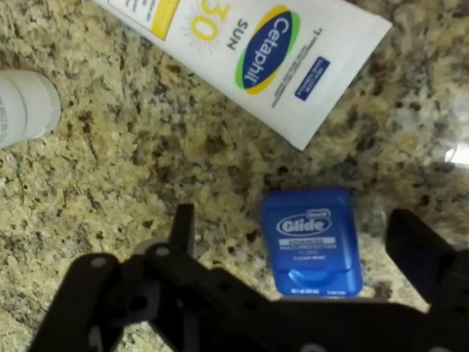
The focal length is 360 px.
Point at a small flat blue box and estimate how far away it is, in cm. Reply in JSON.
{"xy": [312, 244], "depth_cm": 15.6}
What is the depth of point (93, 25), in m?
0.185
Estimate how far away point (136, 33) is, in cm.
17.8
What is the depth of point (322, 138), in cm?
16.4
